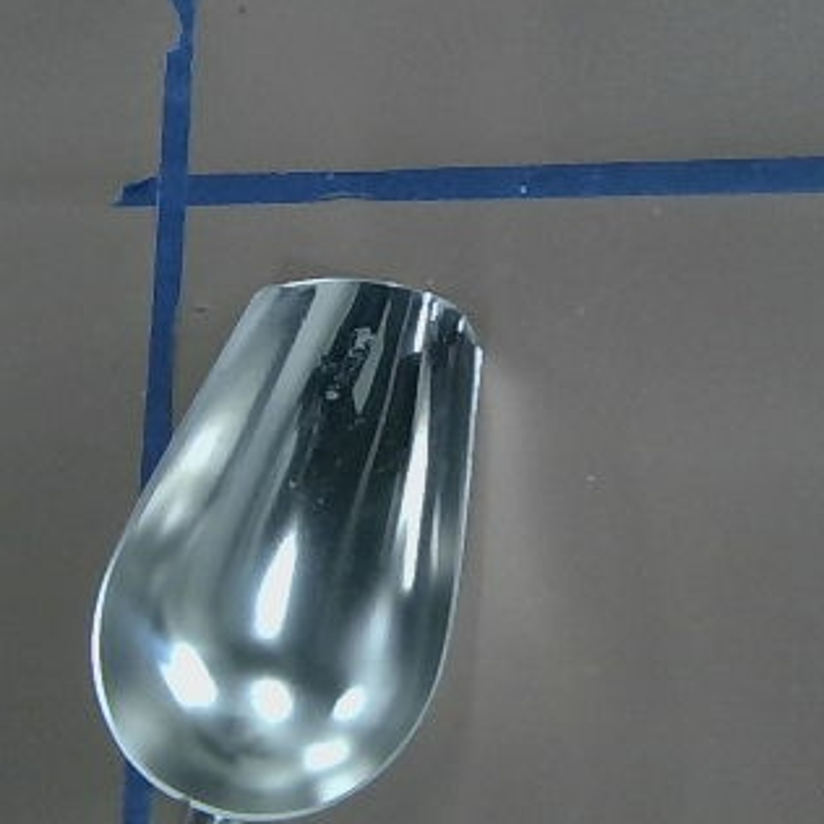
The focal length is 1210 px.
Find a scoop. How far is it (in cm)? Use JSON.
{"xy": [277, 588], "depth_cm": 31.8}
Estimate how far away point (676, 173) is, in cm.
34.4
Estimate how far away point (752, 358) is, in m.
0.335
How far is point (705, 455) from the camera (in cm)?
33.6
